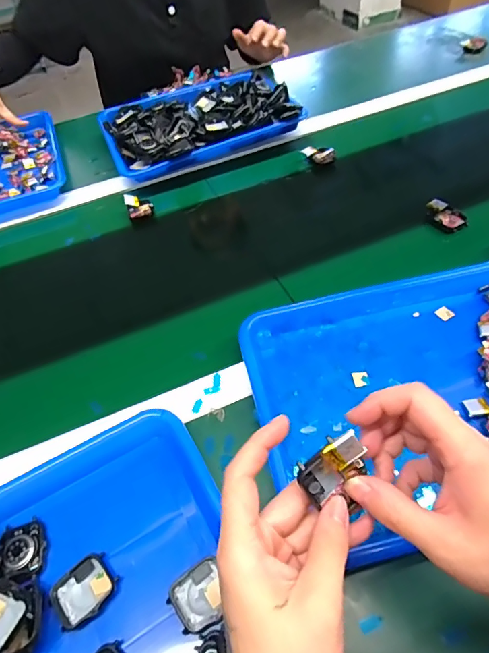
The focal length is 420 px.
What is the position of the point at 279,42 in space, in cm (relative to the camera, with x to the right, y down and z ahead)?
(6.8, -54.4, 81.4)

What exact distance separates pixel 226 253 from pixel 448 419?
97.8 cm

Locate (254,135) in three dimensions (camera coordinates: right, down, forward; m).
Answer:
(0.017, -0.308, 0.685)

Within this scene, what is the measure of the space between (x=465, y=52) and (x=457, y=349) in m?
0.755

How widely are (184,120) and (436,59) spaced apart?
0.617 metres

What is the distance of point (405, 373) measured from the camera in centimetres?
42.2

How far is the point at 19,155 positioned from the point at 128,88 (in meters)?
0.344

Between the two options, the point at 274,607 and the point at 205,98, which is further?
the point at 205,98

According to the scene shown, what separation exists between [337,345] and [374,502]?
0.221 meters

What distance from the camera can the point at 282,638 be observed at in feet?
0.661

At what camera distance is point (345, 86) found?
7.297 feet

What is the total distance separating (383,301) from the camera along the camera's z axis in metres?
0.470

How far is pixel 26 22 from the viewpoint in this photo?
0.853 meters

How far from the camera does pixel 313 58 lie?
2148 mm

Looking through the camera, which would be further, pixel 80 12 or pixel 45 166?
pixel 80 12

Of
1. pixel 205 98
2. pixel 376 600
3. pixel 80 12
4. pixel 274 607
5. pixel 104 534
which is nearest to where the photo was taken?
pixel 274 607

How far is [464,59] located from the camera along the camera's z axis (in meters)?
0.866

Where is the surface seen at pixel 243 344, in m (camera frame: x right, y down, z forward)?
(-0.001, 0.018, 0.432)

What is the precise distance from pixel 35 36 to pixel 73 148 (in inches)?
10.43

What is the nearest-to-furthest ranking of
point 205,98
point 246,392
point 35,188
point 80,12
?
point 246,392 < point 35,188 < point 205,98 < point 80,12

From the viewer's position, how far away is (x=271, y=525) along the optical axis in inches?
9.46

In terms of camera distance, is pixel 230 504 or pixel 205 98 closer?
pixel 230 504

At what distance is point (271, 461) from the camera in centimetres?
35.5
